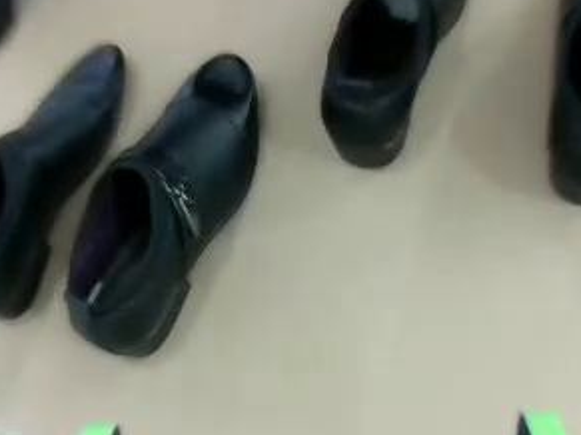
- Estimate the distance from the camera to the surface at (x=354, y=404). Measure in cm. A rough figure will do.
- about 51cm
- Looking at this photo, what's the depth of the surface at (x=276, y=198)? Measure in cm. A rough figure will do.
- about 59cm
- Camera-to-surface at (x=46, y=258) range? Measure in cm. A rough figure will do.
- about 60cm
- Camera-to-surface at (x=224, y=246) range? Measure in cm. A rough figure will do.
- about 58cm
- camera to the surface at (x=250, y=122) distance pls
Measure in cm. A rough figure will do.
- about 60cm
